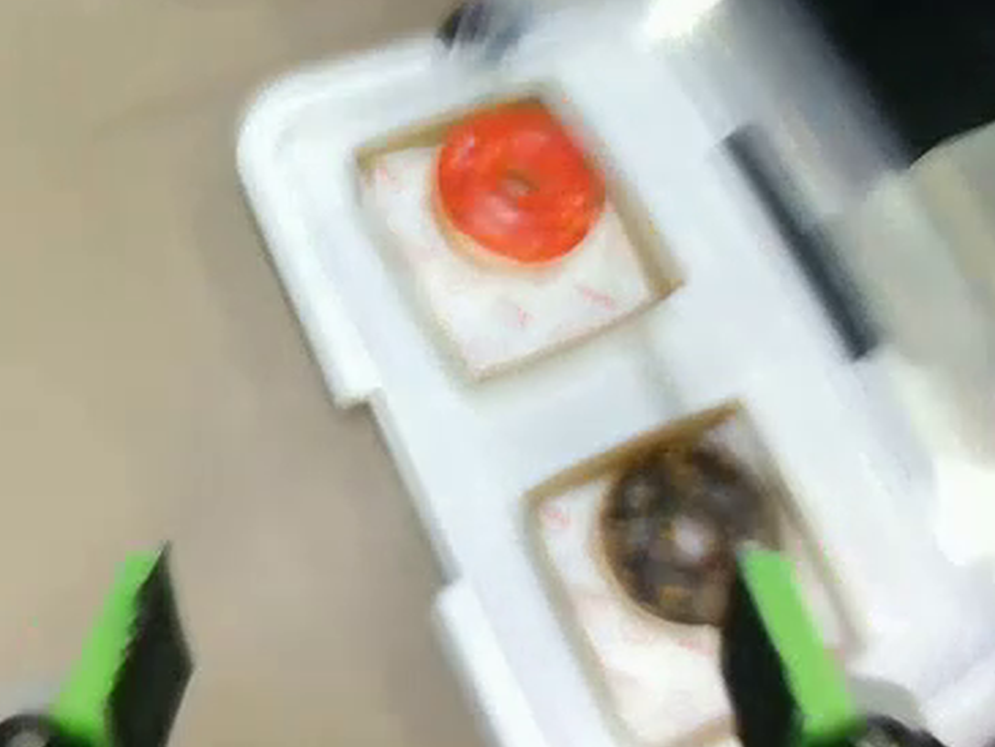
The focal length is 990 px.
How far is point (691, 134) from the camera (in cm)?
56.9
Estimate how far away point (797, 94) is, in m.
0.38
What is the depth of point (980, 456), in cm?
31.9
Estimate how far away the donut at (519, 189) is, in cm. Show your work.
Physical size: about 8.9 cm
Edges: (456, 126), (576, 246)
Size in pixels = sqrt((576 - 456)^2 + (246 - 126)^2) = 170 px
Depth = focal length * physical size / size in pixels = 990 * 8.9 / 170 = 51.8 cm
